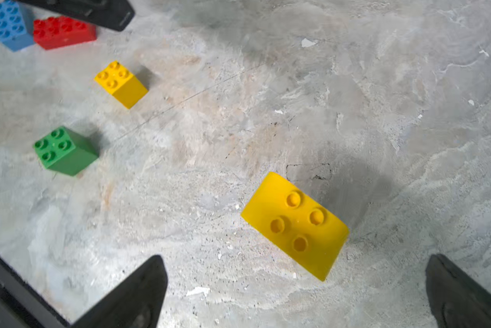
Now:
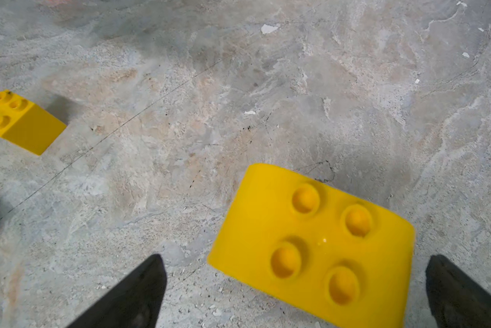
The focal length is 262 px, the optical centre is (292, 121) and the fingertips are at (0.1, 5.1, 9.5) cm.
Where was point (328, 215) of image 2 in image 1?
[302, 210]
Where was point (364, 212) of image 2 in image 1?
[320, 214]
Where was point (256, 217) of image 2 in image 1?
[266, 201]
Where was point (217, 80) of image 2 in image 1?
[259, 79]
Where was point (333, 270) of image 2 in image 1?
[298, 235]
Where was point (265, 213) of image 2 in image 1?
[271, 201]
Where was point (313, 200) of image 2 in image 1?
[297, 201]
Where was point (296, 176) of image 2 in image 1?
[291, 186]
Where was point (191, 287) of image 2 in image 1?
[215, 226]
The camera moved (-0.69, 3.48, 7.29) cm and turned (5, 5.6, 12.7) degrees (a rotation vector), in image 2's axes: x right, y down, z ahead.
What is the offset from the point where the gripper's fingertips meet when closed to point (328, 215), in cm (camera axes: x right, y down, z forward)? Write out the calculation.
Match in image 1: (302, 210)
Lens distortion: small, but non-square pixels can throw off triangulation
Depth by eye ~ 7.8 cm
Right of the camera ~ 1.1 cm
Down from the camera ~ 2.6 cm
From the fingertips = (right, down, depth) - fingertips = (1.1, 2.6, 7.8) - (0.1, 5.1, 9.5) = (1.0, -2.5, -1.7) cm
Would closing now pinch that exact spot? no
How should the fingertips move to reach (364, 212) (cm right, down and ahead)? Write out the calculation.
Match in image 1: (320, 214)
Lens distortion: small, but non-square pixels can throw off triangulation
Depth by eye ~ 7.7 cm
Right of the camera ~ 2.1 cm
Down from the camera ~ 2.5 cm
From the fingertips = (right, down, depth) - fingertips = (2.1, 2.5, 7.7) - (0.1, 5.1, 9.5) = (2.0, -2.6, -1.8) cm
Would closing now pinch that exact spot? no
